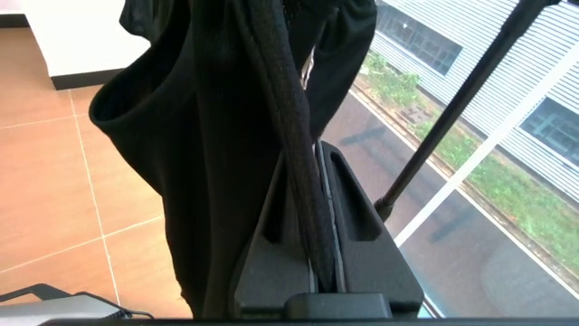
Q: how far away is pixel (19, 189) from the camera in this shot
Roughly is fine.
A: Maybe 1.23 meters.
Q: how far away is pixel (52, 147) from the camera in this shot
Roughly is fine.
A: Maybe 1.42 meters.
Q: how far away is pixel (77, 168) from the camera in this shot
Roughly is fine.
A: Maybe 1.36 meters.
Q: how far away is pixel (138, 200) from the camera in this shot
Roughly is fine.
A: Maybe 1.31 meters.
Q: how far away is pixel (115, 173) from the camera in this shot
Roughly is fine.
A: Maybe 1.38 meters.
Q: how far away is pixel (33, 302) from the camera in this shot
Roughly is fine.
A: Maybe 0.81 meters.
